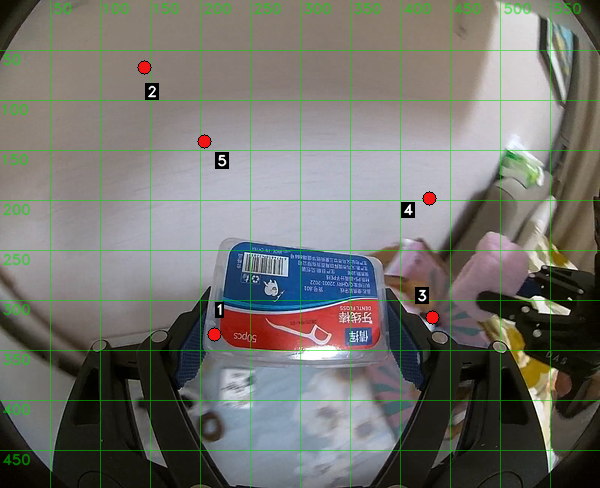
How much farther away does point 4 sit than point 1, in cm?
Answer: roughly 26.6 centimetres
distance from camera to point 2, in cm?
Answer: roughly 10.1 centimetres
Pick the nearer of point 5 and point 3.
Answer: point 5
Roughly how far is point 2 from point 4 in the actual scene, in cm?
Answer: roughly 41.0 centimetres
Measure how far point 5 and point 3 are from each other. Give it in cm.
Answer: roughly 42.8 centimetres
